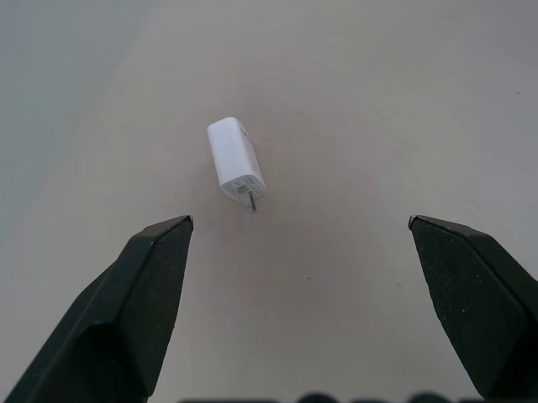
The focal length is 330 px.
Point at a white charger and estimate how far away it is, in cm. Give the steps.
Pixel: (235, 164)
Edges: (221, 120), (250, 208)
Size in the image = sqrt((250 - 221)^2 + (208 - 120)^2) = 93 px
Physical size ≈ 5.4 cm
Distance = focal length * physical size / size in the image = 330 * 5.4 / 93 = 19.2 cm
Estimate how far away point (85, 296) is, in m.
0.062
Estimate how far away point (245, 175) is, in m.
0.178
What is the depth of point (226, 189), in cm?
18.3
